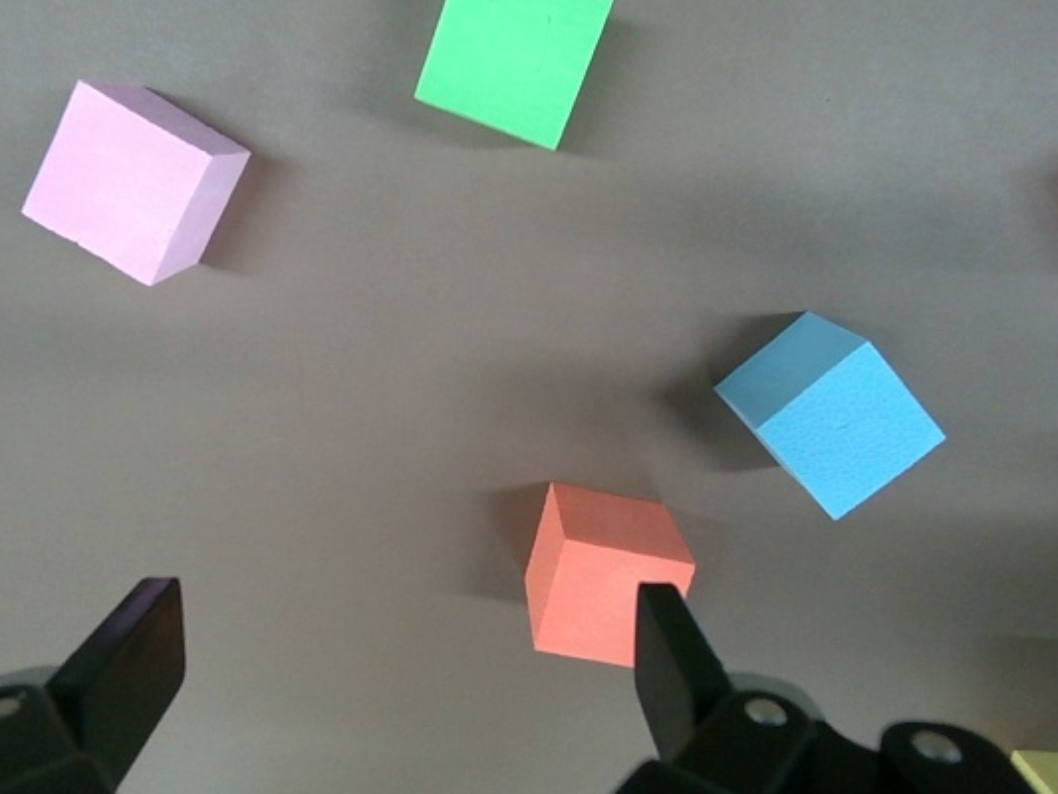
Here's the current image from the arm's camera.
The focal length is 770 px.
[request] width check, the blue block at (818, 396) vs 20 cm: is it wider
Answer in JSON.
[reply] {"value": false}
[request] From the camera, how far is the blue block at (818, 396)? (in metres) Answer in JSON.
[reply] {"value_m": 0.328}
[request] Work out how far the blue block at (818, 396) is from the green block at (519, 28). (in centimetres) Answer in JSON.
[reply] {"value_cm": 19.7}
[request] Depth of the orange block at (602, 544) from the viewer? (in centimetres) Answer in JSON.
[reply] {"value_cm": 35.1}
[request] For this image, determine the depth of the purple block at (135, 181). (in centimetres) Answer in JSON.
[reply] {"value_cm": 31.4}
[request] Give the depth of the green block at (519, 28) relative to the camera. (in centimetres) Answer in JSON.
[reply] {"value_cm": 29.5}
